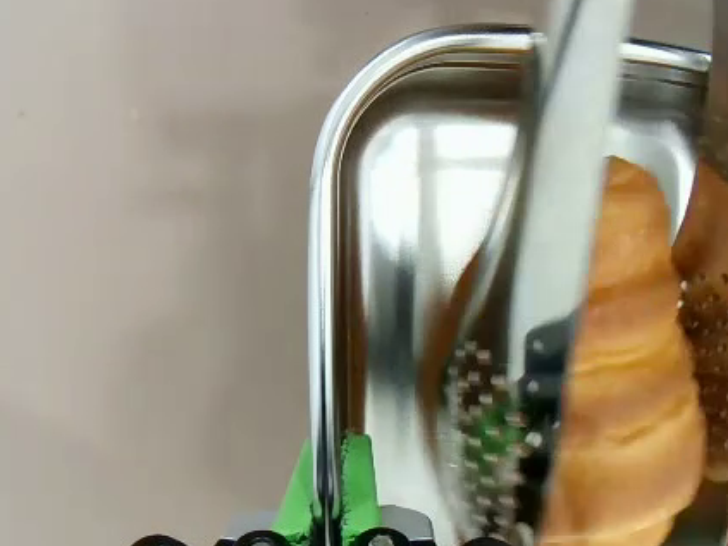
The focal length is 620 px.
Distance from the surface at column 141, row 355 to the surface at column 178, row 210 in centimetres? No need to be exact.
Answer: ~7 cm
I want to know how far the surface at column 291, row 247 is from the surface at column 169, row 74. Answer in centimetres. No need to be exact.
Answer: Approximately 10 cm.
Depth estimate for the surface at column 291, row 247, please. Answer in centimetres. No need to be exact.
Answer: 28 cm, roughly.
